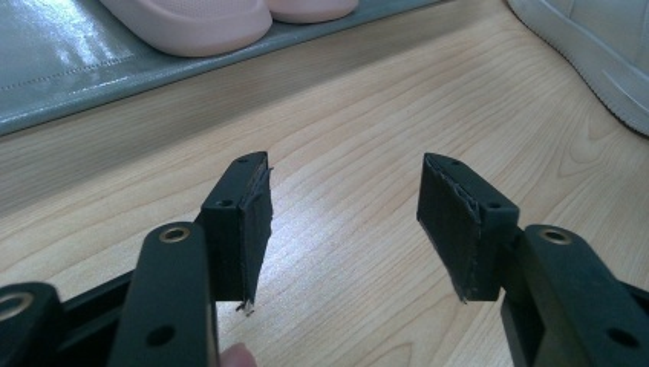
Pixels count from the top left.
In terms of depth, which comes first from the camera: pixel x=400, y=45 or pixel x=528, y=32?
Pixel x=400, y=45
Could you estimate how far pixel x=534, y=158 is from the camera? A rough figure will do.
248 mm
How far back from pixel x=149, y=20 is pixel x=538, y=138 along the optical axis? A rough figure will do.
74 mm
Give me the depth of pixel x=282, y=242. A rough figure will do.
166 mm
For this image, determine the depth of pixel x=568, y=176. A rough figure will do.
246 mm
